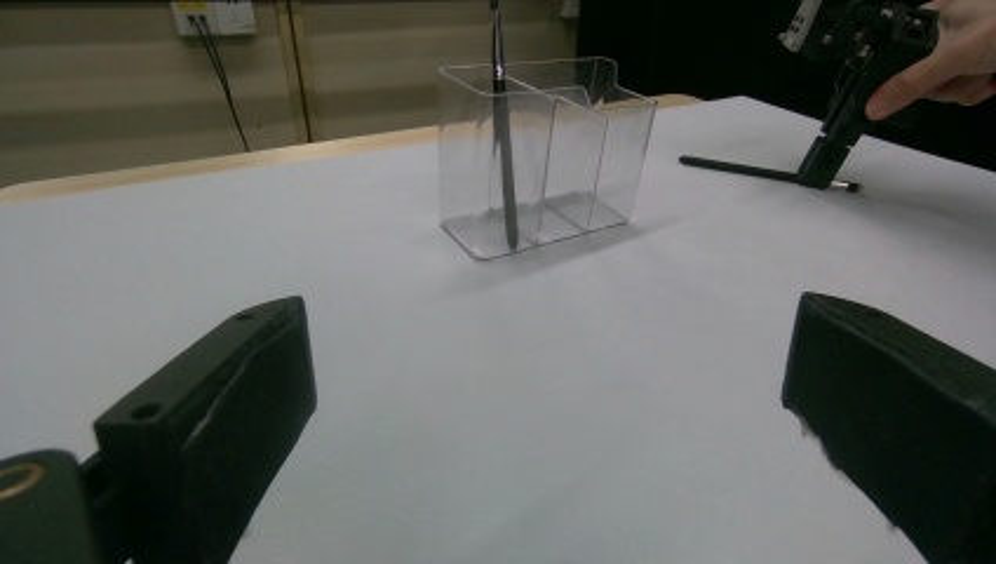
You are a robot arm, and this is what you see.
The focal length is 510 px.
The holder measures 13 cm across.
When the dark pen near (503, 128) and the wall socket are compared by camera distance, the farther is the wall socket.
